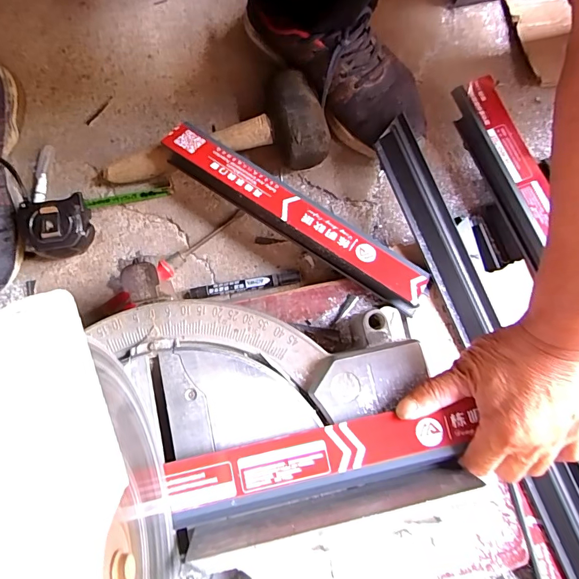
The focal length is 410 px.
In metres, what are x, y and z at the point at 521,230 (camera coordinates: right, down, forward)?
(0.259, -0.066, 0.462)

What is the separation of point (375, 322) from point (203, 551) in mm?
235

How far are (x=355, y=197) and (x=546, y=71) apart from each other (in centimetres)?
31.4

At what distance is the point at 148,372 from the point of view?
36.7 cm

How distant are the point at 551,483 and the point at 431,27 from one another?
1.851 ft

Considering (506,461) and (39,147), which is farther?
(39,147)

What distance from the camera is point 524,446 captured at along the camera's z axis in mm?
306

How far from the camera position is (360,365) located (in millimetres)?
369

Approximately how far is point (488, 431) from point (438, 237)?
20.7 cm

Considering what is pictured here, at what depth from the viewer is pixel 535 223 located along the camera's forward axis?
1.487ft

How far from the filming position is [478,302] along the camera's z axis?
442mm

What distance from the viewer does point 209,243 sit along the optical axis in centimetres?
49.4

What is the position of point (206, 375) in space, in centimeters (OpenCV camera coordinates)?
(-7.3, 7.6, 36.4)

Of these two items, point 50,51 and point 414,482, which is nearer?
point 414,482

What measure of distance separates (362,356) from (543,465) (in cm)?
16.5

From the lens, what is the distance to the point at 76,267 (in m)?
0.49

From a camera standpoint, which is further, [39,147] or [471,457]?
[39,147]

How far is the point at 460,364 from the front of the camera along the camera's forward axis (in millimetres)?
340

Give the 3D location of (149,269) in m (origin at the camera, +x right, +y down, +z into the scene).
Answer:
(-0.129, -0.019, 0.382)

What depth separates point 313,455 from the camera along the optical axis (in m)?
0.34

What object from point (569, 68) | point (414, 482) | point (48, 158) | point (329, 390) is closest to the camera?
point (569, 68)

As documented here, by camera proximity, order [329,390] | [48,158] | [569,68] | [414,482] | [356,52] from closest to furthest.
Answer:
[569,68], [414,482], [329,390], [356,52], [48,158]

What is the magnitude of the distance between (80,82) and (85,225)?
20.7cm
